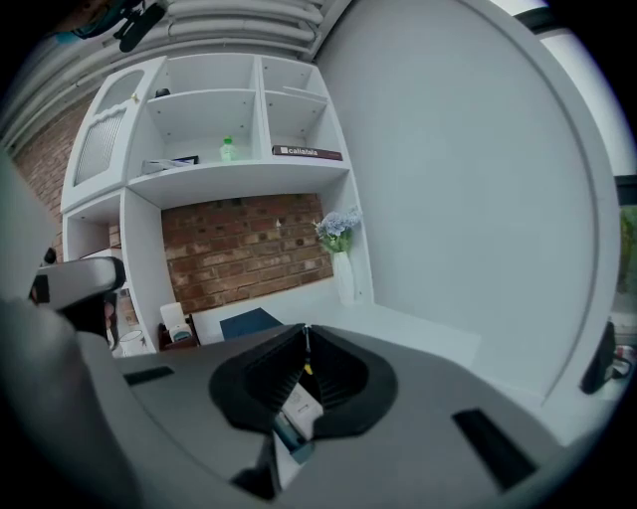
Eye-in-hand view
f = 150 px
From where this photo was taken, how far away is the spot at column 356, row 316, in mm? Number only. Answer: 468
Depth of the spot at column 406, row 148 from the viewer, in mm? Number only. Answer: 343
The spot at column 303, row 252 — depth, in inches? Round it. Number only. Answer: 29
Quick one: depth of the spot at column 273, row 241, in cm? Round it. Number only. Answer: 68
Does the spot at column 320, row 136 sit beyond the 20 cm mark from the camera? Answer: yes
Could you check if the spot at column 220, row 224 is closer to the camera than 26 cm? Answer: no
